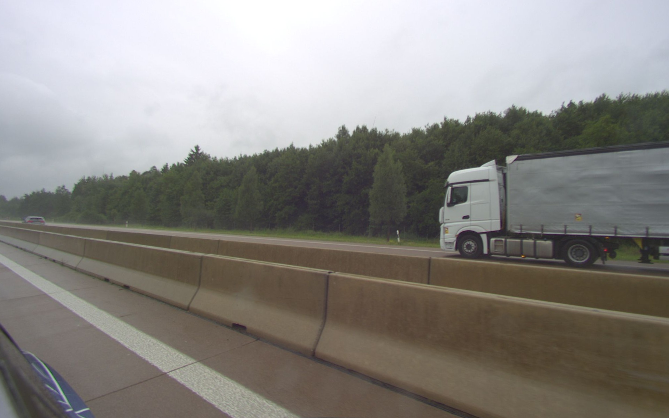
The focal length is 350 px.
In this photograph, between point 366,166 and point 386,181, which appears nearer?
point 386,181

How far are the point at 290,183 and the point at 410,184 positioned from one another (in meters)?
25.4

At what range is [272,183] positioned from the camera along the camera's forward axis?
220 ft

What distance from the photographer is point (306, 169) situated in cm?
6576

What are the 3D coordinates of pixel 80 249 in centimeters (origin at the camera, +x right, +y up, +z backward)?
(-669, -110, -934)

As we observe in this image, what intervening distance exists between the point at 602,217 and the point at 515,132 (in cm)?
3705

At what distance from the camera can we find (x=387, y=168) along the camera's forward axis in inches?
1456

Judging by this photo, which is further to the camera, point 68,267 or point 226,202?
point 226,202

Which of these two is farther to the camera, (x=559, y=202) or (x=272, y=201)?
(x=272, y=201)

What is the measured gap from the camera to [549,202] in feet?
41.2

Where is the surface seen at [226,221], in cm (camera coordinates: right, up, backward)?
(-2110, -272, -7110)

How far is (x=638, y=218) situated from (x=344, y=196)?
44.1 m

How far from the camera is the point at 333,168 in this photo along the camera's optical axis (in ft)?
196

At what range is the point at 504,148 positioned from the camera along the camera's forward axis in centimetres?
4369

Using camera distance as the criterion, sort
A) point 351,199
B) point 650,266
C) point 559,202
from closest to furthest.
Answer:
point 650,266 → point 559,202 → point 351,199

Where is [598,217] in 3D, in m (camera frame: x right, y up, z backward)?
(8.92, -0.33, -11.50)

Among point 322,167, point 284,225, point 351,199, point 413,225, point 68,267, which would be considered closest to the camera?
point 68,267

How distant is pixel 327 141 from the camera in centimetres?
6906

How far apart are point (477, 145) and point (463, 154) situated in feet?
6.89

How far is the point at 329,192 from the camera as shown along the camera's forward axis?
5550 centimetres

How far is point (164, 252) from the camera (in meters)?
11.0

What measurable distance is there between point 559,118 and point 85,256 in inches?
604

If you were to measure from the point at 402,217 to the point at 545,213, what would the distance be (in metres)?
23.9
